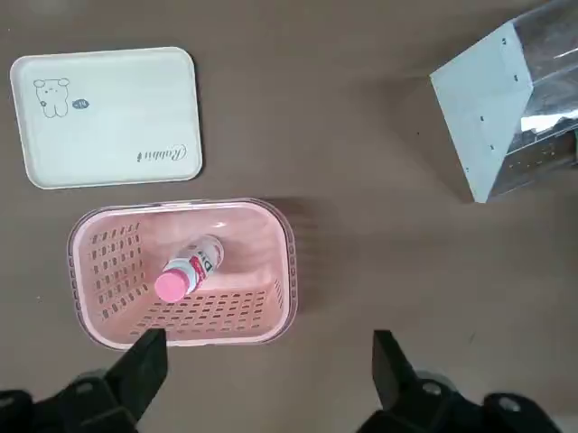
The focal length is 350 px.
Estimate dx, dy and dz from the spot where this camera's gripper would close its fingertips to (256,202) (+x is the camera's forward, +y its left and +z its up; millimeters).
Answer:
(296, 36, 75)

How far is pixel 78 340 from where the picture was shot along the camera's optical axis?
657 millimetres

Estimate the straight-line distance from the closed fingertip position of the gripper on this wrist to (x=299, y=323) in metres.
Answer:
0.517

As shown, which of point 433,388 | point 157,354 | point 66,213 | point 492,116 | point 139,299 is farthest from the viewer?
point 66,213

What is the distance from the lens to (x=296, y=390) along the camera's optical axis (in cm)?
67.2

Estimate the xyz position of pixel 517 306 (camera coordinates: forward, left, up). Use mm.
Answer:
(650, -426, -159)

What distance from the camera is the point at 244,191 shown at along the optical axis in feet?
2.033

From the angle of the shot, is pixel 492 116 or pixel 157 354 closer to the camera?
pixel 157 354

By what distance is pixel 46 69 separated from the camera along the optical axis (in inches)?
23.07

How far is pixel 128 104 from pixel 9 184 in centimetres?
26.1

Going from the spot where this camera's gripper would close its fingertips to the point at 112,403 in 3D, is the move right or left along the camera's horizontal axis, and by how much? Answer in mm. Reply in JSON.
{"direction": "left", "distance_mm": 38}

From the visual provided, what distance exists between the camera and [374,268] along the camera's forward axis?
63.9 centimetres

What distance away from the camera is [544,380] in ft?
2.200

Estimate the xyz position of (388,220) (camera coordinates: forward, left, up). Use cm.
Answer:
(62.8, -17.6, 0.2)

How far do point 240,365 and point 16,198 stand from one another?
0.507 meters

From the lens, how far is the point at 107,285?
0.519 m

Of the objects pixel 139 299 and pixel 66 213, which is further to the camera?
pixel 66 213

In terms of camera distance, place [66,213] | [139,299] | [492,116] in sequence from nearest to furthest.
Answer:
[492,116] < [139,299] < [66,213]

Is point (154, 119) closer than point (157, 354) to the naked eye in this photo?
No

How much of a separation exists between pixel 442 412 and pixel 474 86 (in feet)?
1.679

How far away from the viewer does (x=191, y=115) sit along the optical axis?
1.959 ft

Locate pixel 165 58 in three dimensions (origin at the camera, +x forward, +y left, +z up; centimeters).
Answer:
(58.2, 20.9, 27.4)

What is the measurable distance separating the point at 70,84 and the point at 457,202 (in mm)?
701

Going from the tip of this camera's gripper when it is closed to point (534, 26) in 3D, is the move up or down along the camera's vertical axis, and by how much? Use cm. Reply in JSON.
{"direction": "up", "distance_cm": 27.4}

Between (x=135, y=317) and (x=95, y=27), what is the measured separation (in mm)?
484

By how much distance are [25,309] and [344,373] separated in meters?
0.611

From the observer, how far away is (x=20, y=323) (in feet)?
2.137
